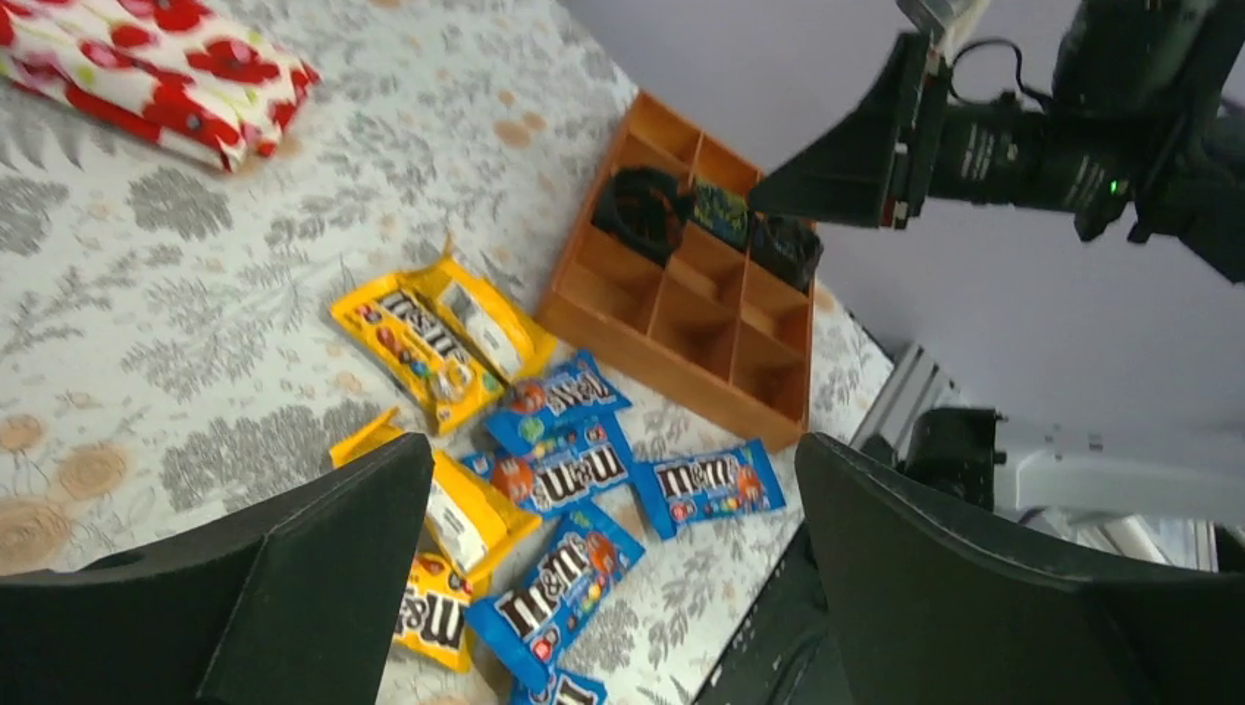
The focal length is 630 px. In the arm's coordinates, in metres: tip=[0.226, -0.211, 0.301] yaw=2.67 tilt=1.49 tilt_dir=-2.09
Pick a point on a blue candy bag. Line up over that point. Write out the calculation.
Blue candy bag: pixel (529, 620)
Spot straight below the gripper: (377, 646)
Gap right in the picture ≈ 0.078 m
Gap up in the picture ≈ 0.017 m
Picture right, in the arm's axes = (cos(yaw), sin(yaw)) = (cos(2.67), sin(2.67)) = (-0.891, 0.454)
Picture up, in the arm's axes = (-sin(yaw), cos(yaw)) = (-0.454, -0.891)
Move = gap right × picture right + gap up × picture up = 0.078 × (-0.891, 0.454) + 0.017 × (-0.454, -0.891) = (-0.077, 0.020) m
New position = tip + move = (0.226, -0.211) + (-0.077, 0.020) = (0.149, -0.191) m
Length of the move = √((-0.077)² + 0.020²) = 0.080 m
Lined up already (within 0.02 m)? 0.080 ≥ 0.02, so no
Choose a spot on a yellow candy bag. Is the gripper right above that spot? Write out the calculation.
Yellow candy bag: pixel (438, 595)
Spot straight below the gripper: (377, 646)
Gap right in the picture ≈ 0.023 m
Gap up in the picture ≈ 0.027 m
Picture right, in the arm's axes = (cos(yaw), sin(yaw)) = (cos(2.67), sin(2.67)) = (-0.891, 0.454)
Picture up, in the arm's axes = (-sin(yaw), cos(yaw)) = (-0.454, -0.891)
Move = gap right × picture right + gap up × picture up = 0.023 × (-0.891, 0.454) + 0.027 × (-0.454, -0.891) = (-0.033, -0.014) m
New position = tip + move = (0.226, -0.211) + (-0.033, -0.014) = (0.193, -0.225) m
Length of the move = √((-0.033)² + (-0.014)²) = 0.036 m
Lined up (within 0.02 m)? 0.036 ≥ 0.02, so no
